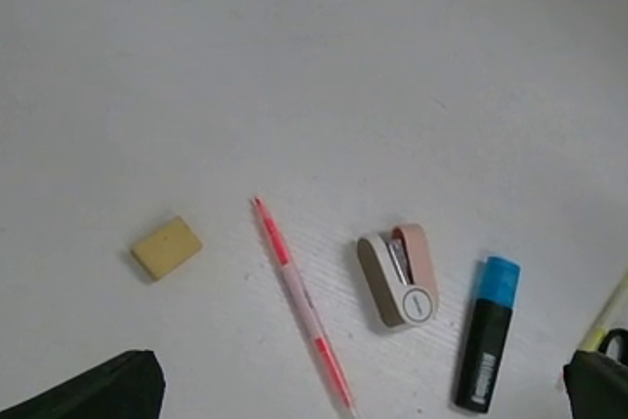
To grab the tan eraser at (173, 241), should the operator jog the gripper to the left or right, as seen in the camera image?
left

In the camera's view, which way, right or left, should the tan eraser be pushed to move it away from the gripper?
left

